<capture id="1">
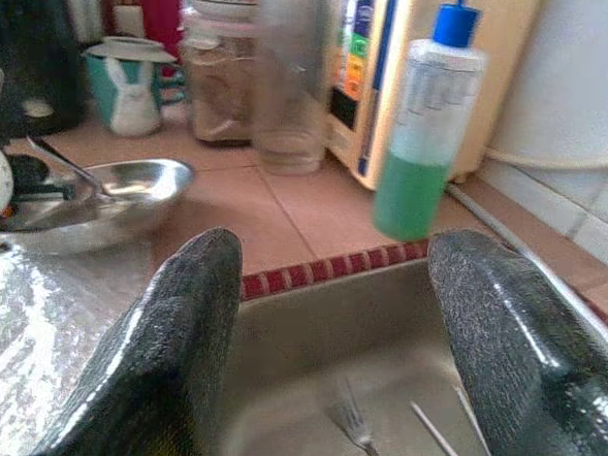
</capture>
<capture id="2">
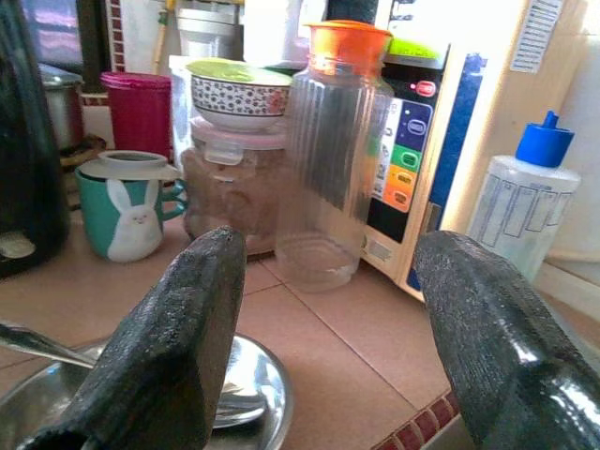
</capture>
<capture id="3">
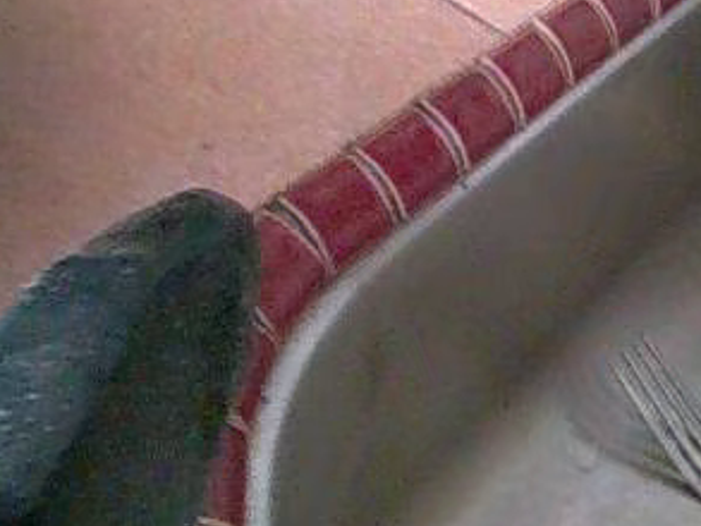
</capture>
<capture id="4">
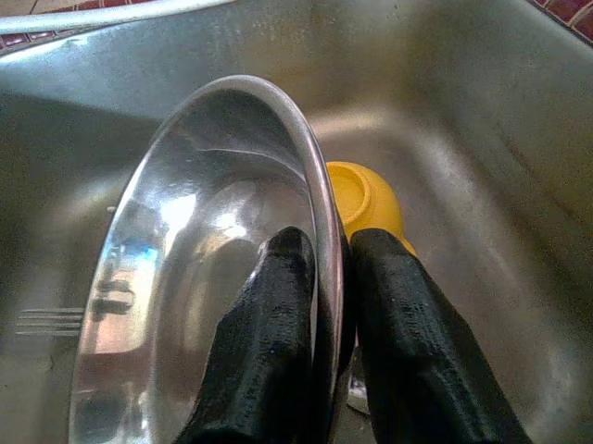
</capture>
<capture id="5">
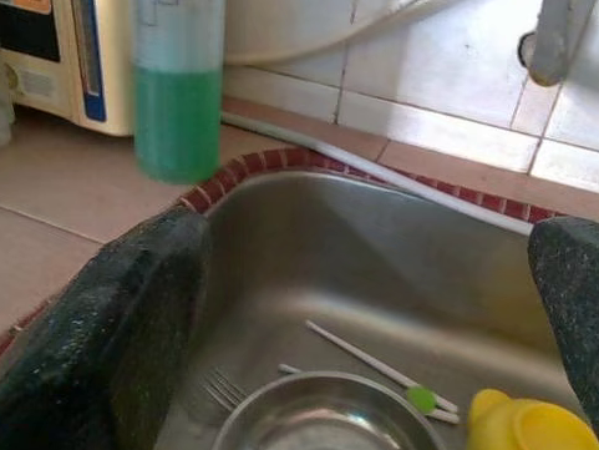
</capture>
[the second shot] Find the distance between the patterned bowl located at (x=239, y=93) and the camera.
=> 35 cm from the camera.
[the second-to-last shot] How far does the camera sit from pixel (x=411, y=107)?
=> It's about 31 cm away.
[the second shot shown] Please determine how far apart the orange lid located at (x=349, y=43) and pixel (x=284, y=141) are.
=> About 12 cm apart.
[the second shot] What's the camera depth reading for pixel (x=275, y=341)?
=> It's 33 cm away.
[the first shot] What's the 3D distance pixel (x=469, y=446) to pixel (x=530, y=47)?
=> Around 41 cm.
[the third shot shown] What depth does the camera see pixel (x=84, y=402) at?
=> Its depth is about 7 cm.
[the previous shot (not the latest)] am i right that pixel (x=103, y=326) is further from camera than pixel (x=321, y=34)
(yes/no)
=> No.
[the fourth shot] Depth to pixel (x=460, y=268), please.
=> 27 cm.
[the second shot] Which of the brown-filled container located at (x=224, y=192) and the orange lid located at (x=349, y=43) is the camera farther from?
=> The brown-filled container is more distant.
